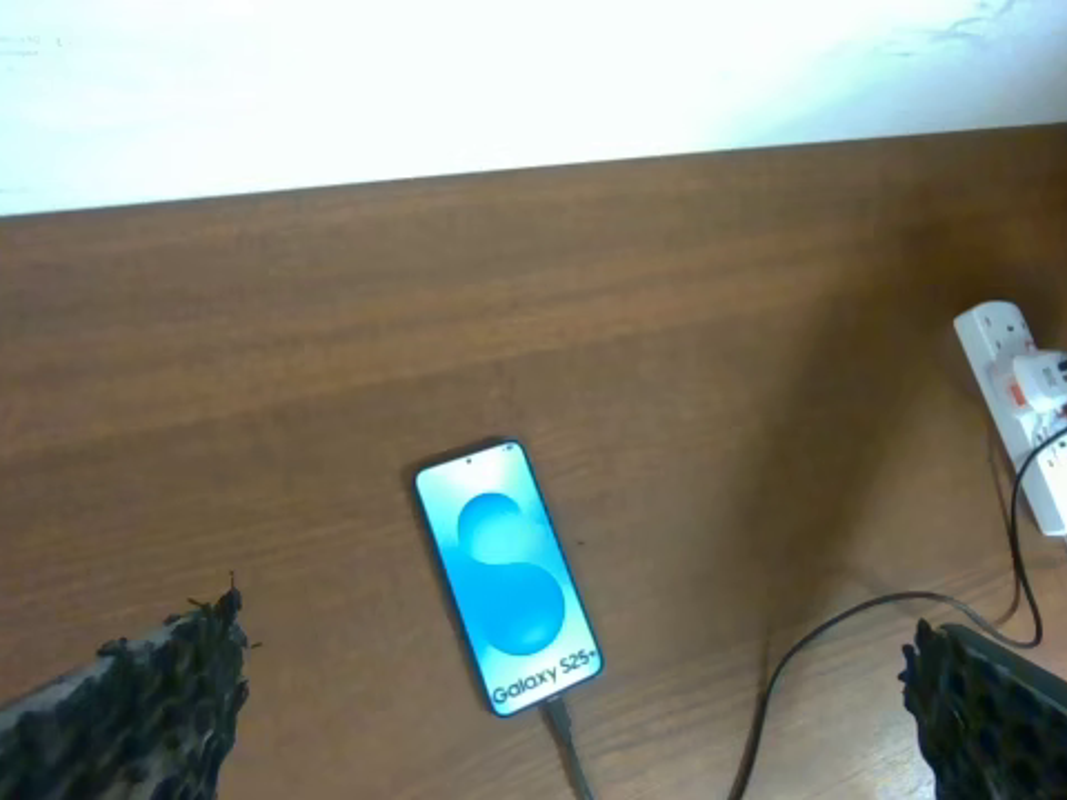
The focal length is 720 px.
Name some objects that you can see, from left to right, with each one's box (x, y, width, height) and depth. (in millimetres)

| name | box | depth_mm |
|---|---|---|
| smartphone | [416, 440, 186, 276] | 443 |
| black cable | [545, 696, 49, 104] | 440 |

